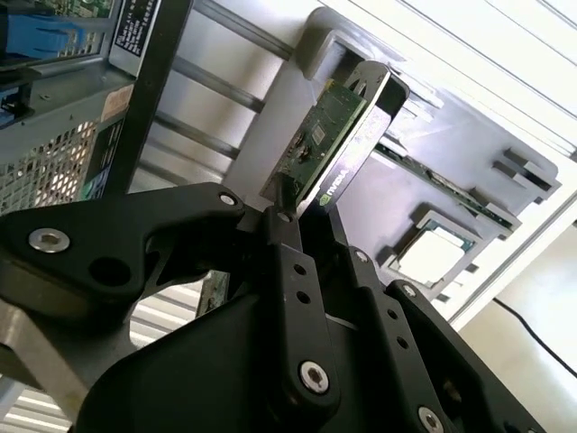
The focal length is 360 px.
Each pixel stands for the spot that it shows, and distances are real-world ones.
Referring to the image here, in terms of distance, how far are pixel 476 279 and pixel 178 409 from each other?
0.329m

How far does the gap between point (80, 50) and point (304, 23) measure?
128 mm

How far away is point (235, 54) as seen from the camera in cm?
22.9

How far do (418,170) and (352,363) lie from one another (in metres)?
0.207

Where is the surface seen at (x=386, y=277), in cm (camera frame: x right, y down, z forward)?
(8.5, 5.3, 30.6)

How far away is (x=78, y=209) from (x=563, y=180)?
1.079 ft

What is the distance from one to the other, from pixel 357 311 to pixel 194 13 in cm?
20.7

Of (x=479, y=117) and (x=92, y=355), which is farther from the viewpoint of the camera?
(x=479, y=117)

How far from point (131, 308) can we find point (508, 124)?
0.276 metres

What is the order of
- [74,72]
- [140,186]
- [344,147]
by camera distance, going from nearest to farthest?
[344,147] < [74,72] < [140,186]

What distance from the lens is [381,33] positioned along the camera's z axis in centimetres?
22.5

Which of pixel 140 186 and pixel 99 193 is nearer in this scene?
pixel 99 193

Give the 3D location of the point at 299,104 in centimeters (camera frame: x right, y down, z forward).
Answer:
(0.8, -7.6, 24.2)

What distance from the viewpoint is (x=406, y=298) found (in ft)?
0.355

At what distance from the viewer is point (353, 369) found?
0.077m

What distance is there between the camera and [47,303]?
0.061m

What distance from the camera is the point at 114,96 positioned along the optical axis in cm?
19.3

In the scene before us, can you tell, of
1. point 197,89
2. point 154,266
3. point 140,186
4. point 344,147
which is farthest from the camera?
point 140,186

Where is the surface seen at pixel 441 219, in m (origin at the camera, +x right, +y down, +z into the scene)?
(0.117, 0.003, 0.270)

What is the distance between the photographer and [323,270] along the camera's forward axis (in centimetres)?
12.4

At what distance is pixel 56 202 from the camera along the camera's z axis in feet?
0.600

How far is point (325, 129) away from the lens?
0.135m

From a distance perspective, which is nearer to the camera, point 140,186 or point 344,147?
point 344,147
